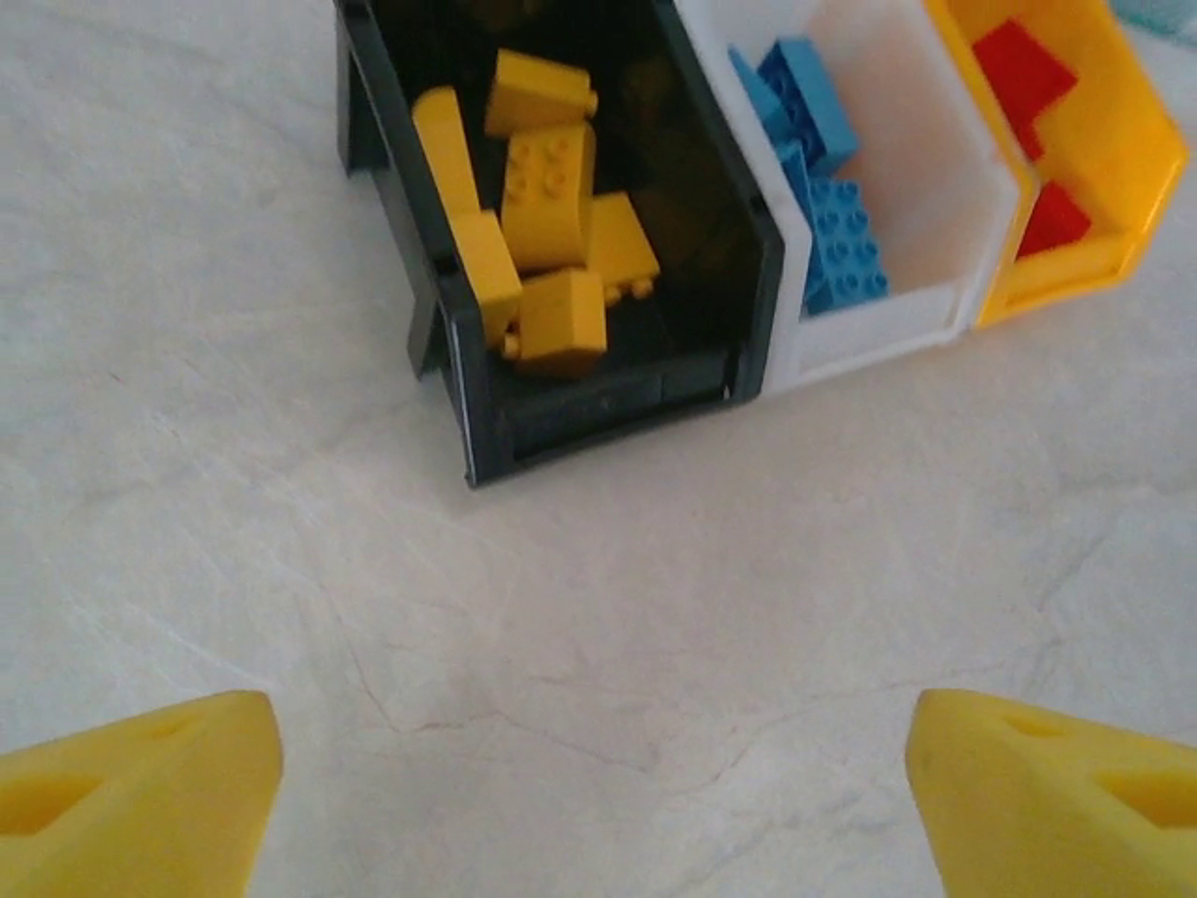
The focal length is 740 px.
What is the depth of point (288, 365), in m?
0.267
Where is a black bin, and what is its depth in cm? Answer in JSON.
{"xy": [717, 335], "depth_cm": 28.3}
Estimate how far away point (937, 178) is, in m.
0.317
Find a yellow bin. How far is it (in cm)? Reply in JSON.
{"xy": [1111, 141], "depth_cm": 36.0}
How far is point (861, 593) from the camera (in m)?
0.312
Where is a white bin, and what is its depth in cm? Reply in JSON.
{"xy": [937, 182], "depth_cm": 31.7}
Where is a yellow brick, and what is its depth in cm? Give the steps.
Location: (537, 92)
Endpoints: (492, 91), (593, 112)
Size in the image = √((593 - 492)² + (112 - 91)²) = 103 px
Physical size ≈ 4.2 cm
Distance = focal length · physical size / size in the image = 740 · 4.2 / 103 = 30.2 cm
